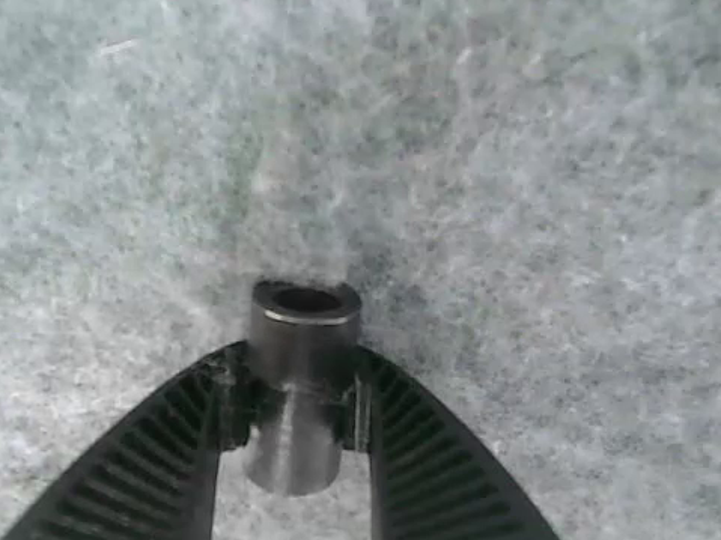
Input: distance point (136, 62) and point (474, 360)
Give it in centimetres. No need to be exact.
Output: Close to 8 cm.
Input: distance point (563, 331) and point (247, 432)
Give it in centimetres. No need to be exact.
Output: Close to 6 cm.
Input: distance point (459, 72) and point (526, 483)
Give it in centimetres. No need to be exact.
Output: Close to 8 cm.
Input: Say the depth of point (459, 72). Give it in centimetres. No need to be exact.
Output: 11 cm or so.
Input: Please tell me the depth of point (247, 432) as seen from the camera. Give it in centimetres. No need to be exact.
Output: It's roughly 11 cm from the lens.
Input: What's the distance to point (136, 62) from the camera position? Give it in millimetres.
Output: Close to 105 mm.
